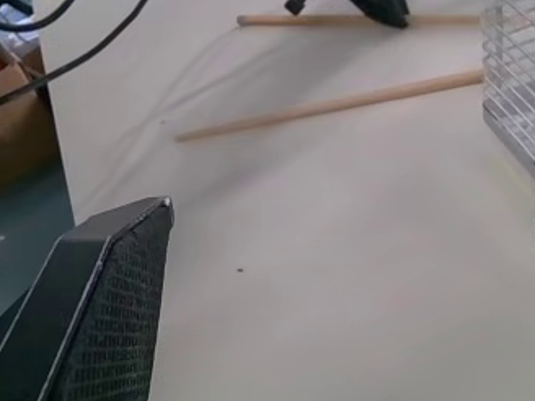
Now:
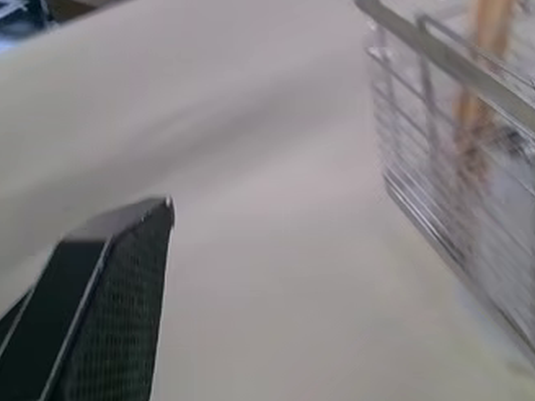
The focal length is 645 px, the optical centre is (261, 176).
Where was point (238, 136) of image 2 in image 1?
[330, 58]
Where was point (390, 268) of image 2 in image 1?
[488, 192]
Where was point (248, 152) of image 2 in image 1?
[341, 75]
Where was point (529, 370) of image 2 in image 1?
out of view
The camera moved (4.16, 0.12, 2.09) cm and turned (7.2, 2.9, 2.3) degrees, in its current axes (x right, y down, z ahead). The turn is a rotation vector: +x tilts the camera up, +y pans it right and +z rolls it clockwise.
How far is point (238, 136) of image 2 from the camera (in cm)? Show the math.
In image 1: (330, 58)
Lens distortion: small
With the camera's turn undone = (330, 58) rotated by (-7.2, -2.9, -2.3) degrees = (293, 139)
Shift in x = 293 - 238 = 55 px
Pixels from centre = 293 - 261 = 32 px
Depth = (focal length × move right - pixels from centre × move ahead) / shift = (645 × 4.16 - 32 × 2.09) / 55 = (2683.2 - 66.88) / 55 = 2616.32 / 55 = 47.6 cm
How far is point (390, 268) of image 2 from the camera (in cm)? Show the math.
In image 1: (488, 192)
Lens distortion: small
With the camera's turn undone = (488, 192) rotated by (-7.2, -2.9, -2.3) degrees = (456, 264)
Shift in x = 456 - 390 = 66 px
Pixels from centre = 456 - 261 = 195 px
Depth = (focal length × move right - pixels from centre × move ahead) / shift = (645 × 4.16 - 195 × 2.09) / 66 = (2683.2 - 407.55) / 66 = 2275.65 / 66 = 34.5 cm
